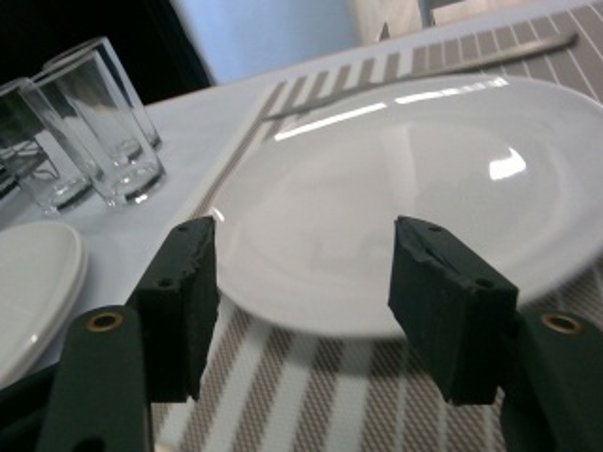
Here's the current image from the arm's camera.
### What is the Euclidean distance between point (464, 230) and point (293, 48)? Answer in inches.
71.1

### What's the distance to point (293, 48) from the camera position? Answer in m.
1.805

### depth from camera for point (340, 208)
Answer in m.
0.226

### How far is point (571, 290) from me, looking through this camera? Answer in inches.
6.0

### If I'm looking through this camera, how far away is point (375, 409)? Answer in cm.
14.0

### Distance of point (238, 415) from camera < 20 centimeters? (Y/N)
Y

